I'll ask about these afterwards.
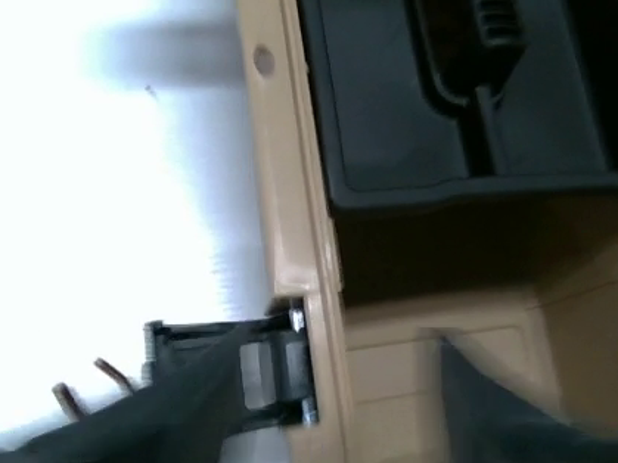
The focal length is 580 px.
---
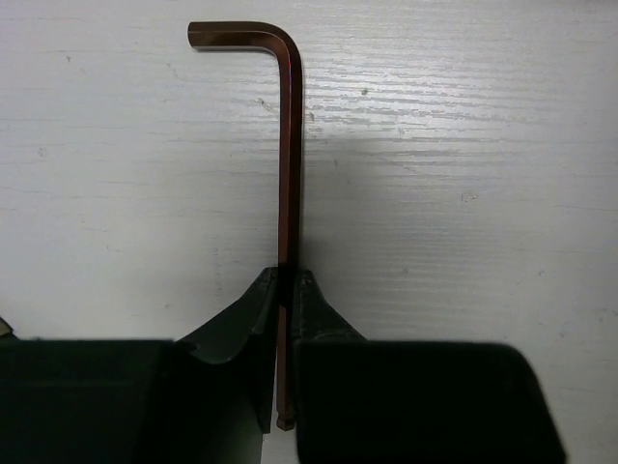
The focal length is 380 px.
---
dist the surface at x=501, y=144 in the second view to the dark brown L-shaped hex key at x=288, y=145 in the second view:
3.0 inches
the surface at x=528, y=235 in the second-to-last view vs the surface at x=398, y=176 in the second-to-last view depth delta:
4.7 inches
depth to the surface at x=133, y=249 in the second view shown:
6.1 inches
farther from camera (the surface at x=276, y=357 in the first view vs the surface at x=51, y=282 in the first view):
the surface at x=51, y=282 in the first view
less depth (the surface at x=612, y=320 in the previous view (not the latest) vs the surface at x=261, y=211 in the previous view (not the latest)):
the surface at x=261, y=211 in the previous view (not the latest)
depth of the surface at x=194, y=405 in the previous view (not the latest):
3.7 inches
